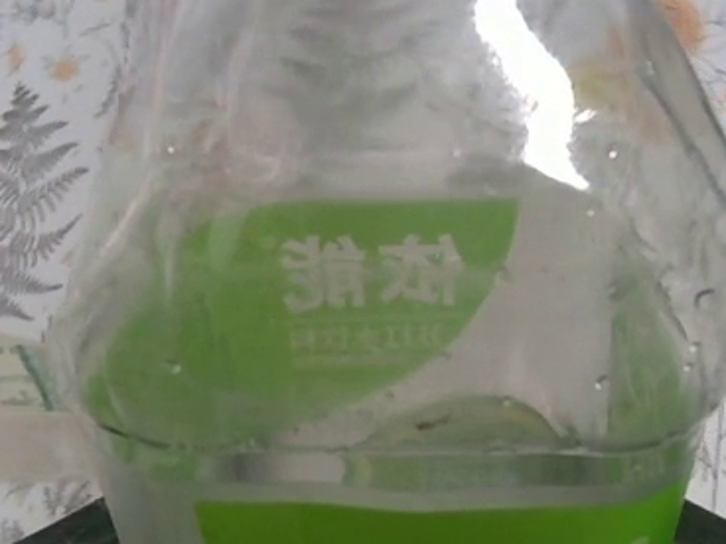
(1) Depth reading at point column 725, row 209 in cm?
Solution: around 34.7 centimetres
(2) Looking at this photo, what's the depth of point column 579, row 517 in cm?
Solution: around 6.1 centimetres
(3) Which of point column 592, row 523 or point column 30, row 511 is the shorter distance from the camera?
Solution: point column 592, row 523
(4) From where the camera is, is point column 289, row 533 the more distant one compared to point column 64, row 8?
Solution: nope
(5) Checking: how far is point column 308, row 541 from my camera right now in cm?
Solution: around 6.3 centimetres
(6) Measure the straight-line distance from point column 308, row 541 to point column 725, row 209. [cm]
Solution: around 33.4 centimetres
